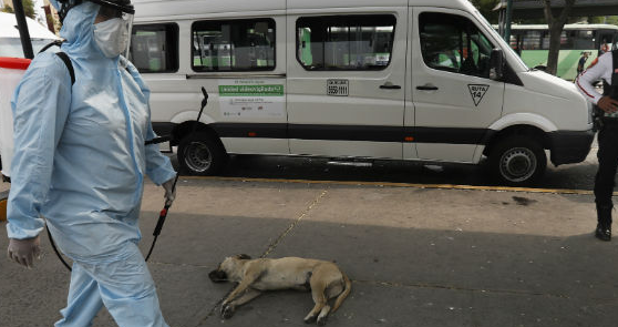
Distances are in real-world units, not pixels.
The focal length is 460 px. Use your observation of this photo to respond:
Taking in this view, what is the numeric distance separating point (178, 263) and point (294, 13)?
3.58 m

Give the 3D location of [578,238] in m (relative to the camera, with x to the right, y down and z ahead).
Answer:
(2.40, 0.67, 3.91)

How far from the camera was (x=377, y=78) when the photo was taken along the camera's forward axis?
5757mm

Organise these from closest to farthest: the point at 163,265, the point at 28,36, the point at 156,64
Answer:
the point at 163,265, the point at 28,36, the point at 156,64

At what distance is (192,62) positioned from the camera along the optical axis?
21.2 feet

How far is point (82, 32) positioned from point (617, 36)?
2645cm

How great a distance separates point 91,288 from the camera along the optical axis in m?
2.52

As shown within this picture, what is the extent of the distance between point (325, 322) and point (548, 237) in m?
2.37

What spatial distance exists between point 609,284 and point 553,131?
2695 millimetres

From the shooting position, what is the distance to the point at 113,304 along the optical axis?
210 cm

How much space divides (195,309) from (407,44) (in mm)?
4029

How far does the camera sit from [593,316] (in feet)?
9.04

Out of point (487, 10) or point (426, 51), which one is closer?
point (426, 51)

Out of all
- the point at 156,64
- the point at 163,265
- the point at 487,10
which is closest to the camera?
the point at 163,265

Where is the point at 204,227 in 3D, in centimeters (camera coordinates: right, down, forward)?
(-104, 64, 463)

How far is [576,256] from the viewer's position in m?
3.58

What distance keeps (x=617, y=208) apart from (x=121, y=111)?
486 centimetres

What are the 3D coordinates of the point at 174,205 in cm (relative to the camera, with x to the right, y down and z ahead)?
(-155, 49, 536)

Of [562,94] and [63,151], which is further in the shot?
[562,94]

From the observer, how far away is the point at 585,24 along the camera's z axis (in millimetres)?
22829

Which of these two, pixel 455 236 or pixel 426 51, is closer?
pixel 455 236

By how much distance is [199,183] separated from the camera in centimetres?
633

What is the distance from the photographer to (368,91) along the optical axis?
5813 millimetres
